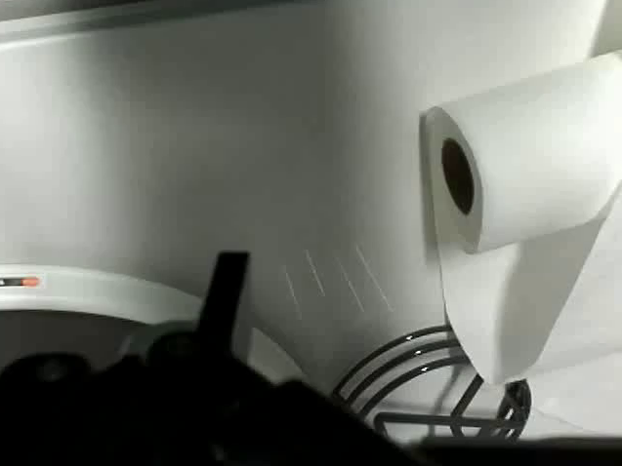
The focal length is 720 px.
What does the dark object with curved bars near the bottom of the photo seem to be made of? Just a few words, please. Metal, by the look of it.
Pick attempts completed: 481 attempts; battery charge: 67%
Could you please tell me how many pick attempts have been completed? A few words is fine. 481 attempts.
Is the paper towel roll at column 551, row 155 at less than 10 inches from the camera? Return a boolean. False
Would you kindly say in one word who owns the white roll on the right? Unknown.
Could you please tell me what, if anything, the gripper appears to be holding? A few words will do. Nothing that can be seen.
